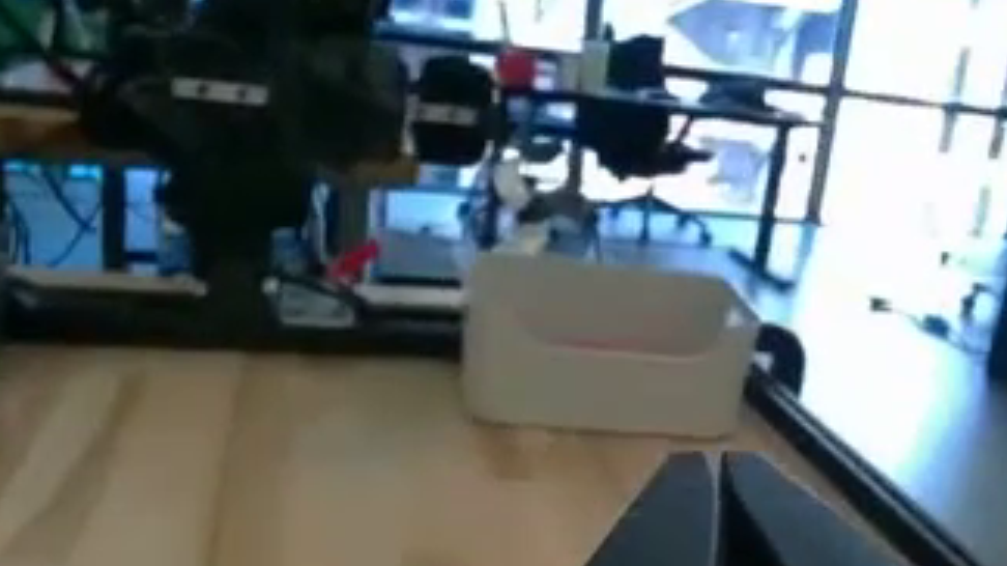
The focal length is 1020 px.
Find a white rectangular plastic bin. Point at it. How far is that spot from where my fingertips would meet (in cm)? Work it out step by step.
Where the fingertips would meet: at (735, 503), depth ≈ 10.9 cm
White rectangular plastic bin: at (570, 309), depth ≈ 76.0 cm
Forward = object depth - fingertip depth = 76.0 - 10.9 = 65.1 cm
Right of the fingertips ≈ -6.0 cm
Down from the fingertips ≈ -3.4 cm
Straight-line distance = sqrt(forward^2 + right^2 + down^2) = sqrt(65.1^2 + (-6.0)^2 + (-3.4)^2) = 65.5 cm
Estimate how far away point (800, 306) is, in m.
4.369
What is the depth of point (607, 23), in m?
4.619
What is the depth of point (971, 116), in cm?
501.7
